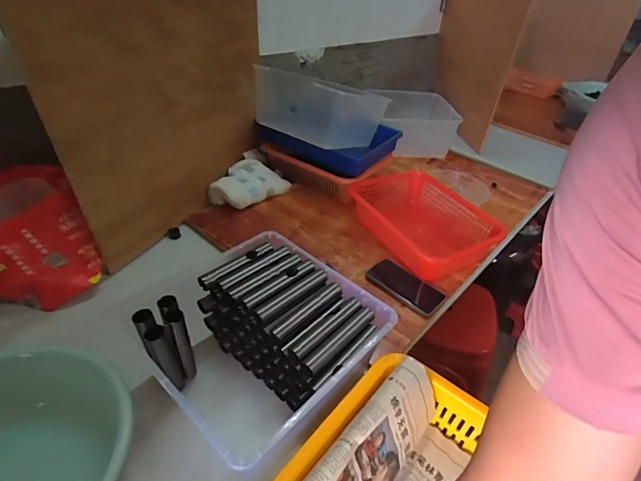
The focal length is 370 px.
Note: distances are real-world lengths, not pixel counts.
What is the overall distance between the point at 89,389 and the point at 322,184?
0.670 metres

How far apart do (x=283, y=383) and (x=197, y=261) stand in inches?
14.81

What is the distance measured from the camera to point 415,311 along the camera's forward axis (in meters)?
0.724

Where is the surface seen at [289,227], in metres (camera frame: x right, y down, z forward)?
(-0.075, -0.032, 0.925)

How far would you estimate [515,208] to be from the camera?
1.052m

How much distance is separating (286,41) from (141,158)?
1.659 feet

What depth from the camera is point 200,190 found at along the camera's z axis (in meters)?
0.964

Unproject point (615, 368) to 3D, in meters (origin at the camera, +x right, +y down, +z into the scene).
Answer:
(0.147, 0.064, 0.178)

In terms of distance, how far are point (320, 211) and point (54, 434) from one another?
2.201 ft

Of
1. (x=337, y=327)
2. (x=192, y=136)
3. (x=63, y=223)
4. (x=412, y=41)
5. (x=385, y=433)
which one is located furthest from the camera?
(x=412, y=41)

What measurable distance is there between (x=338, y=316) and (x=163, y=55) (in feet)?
1.871

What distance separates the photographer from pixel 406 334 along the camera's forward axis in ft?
2.252

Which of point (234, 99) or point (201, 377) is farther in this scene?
point (234, 99)

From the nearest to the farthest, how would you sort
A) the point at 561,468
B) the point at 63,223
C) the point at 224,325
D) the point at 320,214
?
the point at 561,468
the point at 224,325
the point at 63,223
the point at 320,214

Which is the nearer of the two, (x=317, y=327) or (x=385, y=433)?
(x=385, y=433)

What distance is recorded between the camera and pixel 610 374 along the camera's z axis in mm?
179

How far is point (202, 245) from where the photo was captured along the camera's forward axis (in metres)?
0.876

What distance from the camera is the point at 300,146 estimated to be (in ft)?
3.192

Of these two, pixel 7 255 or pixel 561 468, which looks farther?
pixel 7 255

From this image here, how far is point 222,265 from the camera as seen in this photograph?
0.639m

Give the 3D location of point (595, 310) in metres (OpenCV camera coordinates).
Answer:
(0.145, 0.037, 0.189)

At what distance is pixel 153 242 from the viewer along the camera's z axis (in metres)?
0.860

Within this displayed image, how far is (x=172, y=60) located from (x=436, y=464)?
817 mm
